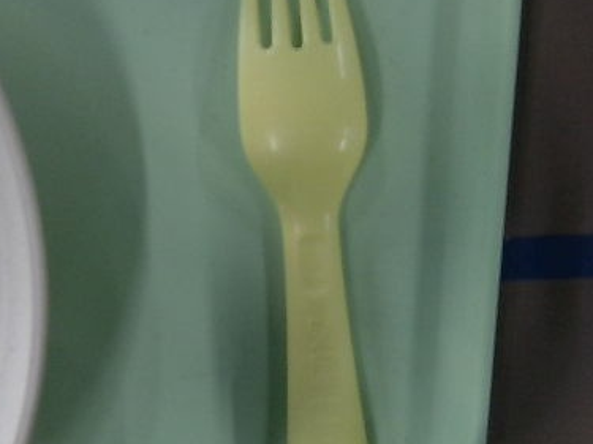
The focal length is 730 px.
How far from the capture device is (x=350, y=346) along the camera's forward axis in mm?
164

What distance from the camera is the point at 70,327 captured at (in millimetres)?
165

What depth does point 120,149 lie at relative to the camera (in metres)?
0.162

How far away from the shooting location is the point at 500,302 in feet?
0.553

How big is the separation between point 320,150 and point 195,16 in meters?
0.040

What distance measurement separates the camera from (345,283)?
0.544ft

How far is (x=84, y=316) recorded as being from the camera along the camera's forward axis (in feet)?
0.541

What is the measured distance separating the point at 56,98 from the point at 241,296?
5.9 centimetres

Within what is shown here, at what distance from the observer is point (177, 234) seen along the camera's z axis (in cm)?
16.4

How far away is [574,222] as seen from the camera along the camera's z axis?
16.7cm

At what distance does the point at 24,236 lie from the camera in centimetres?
13.4

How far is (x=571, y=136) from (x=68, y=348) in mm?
123

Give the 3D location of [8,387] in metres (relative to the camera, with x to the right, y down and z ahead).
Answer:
(-0.058, 0.034, 0.146)

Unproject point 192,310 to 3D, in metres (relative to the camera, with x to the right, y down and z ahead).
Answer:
(-0.024, 0.020, 0.166)

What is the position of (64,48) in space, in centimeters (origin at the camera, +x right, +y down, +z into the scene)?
(-5.0, -3.8, 16.0)

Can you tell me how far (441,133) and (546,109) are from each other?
0.024 m

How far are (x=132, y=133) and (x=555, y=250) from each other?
9.8 centimetres

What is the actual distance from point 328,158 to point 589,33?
63 millimetres
